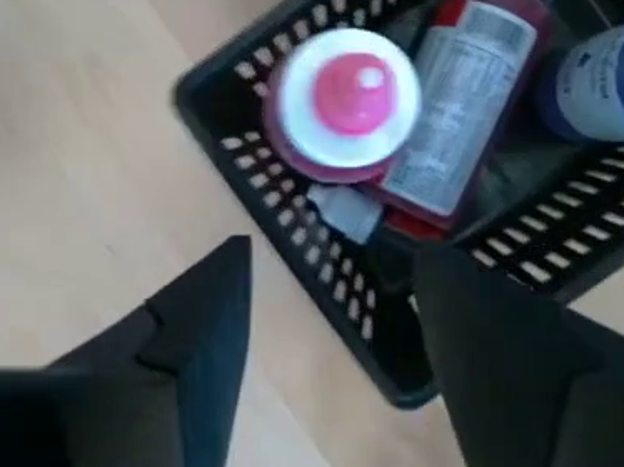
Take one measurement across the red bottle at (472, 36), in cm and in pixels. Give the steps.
Actual span: about 3.1 cm
Endpoints: (436, 18), (528, 64)
Apparent span = sqrt((528 - 436)^2 + (64 - 18)^2) = 103 px
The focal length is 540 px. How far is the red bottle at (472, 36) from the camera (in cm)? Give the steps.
Depth = focal length * actual span / apparent span = 540 * 3.1 / 103 = 16.3 cm
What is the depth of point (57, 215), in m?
0.209
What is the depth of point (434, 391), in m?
0.150
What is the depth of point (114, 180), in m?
0.207
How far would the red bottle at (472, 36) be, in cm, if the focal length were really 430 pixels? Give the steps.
Depth = focal length * actual span / apparent span = 430 * 3.1 / 103 = 12.9 cm
